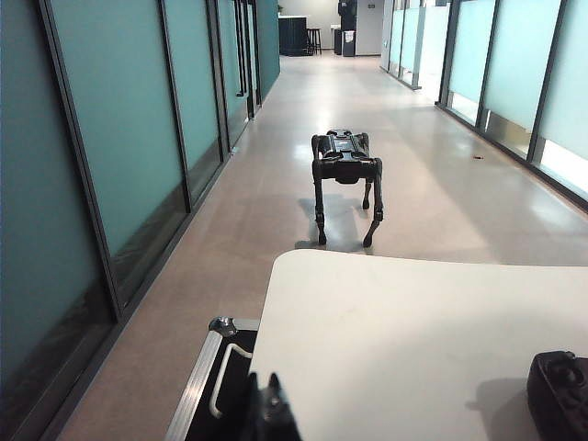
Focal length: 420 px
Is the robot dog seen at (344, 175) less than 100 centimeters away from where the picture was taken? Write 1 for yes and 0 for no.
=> 0
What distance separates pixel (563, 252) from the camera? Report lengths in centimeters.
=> About 204.0 centimeters
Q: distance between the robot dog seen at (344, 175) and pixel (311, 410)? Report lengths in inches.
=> About 65.8 inches
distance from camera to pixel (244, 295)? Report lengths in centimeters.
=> About 175.5 centimeters
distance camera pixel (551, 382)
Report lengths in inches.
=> About 13.7 inches
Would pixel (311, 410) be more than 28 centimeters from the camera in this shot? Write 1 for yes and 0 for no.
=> 1
